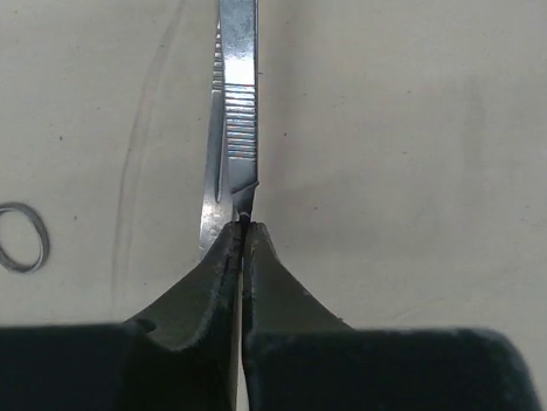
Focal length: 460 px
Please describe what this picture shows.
The picture shows slender, shiny metal pieces with ridged sections on a pale surface, with dark pointed jaws at the bottom and part of a round metal loop at the left edge.

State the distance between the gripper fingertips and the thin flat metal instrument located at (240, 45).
6.0 cm.

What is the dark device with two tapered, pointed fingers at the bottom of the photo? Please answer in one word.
Gripper

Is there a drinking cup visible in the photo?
No, there is not.

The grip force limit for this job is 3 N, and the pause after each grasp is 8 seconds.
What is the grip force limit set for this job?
3 N

